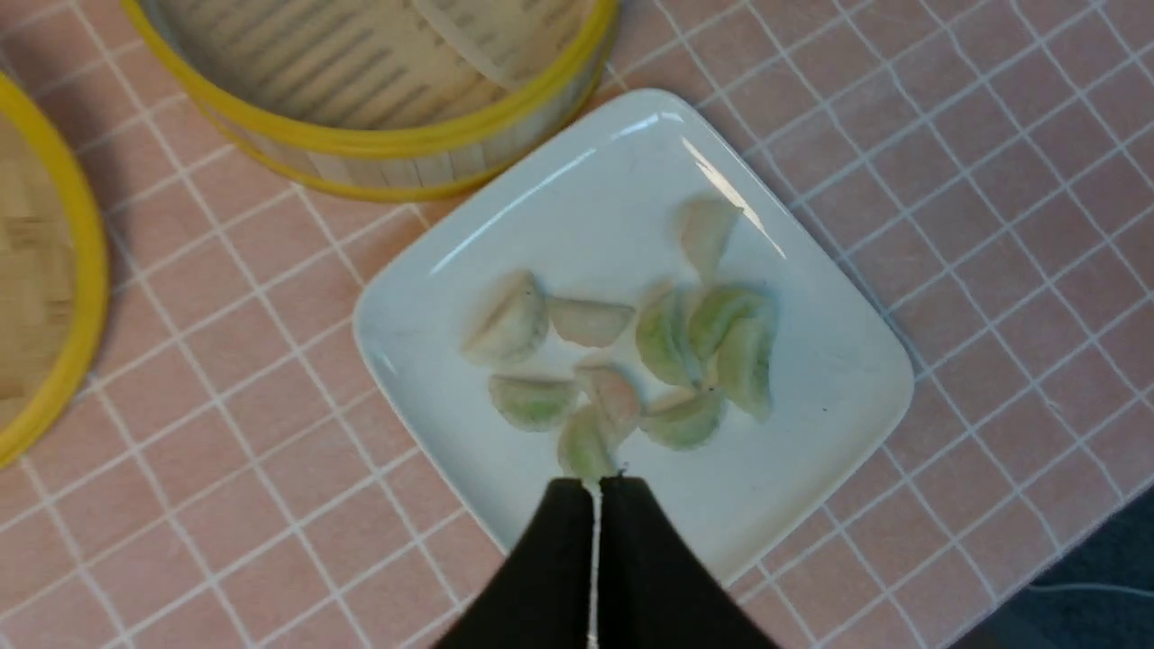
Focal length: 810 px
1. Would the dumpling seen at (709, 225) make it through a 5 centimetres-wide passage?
Yep.
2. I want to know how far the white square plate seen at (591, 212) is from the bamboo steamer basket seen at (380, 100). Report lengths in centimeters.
They're about 12.8 centimetres apart.
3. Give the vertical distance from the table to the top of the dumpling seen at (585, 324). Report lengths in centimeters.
It reaches 1.6 centimetres.
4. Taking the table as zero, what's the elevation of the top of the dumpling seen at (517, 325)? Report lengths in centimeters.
It reaches 2.9 centimetres.
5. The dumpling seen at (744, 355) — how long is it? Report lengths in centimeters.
Around 4.8 centimetres, longest side.
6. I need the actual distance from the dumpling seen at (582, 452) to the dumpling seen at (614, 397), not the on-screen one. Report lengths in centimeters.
They're about 3.3 centimetres apart.
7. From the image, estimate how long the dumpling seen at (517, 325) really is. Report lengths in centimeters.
That's around 4.8 centimetres.
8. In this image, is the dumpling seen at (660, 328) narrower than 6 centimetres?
Yep.
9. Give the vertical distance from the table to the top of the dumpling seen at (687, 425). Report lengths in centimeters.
Its top is 1.7 centimetres up.
